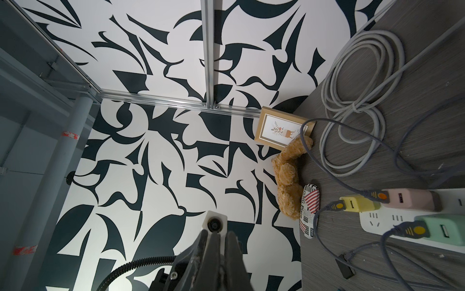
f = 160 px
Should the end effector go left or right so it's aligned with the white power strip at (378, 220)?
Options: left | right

right

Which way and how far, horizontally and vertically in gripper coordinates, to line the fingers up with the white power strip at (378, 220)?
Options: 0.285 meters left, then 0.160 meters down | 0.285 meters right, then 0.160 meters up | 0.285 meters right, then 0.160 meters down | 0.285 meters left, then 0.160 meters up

0.285 meters right, then 0.160 meters down

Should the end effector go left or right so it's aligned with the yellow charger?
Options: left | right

right

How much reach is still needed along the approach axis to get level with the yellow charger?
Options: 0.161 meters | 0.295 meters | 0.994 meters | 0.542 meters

0.161 meters

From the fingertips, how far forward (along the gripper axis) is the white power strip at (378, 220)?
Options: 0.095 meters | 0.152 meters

0.152 meters

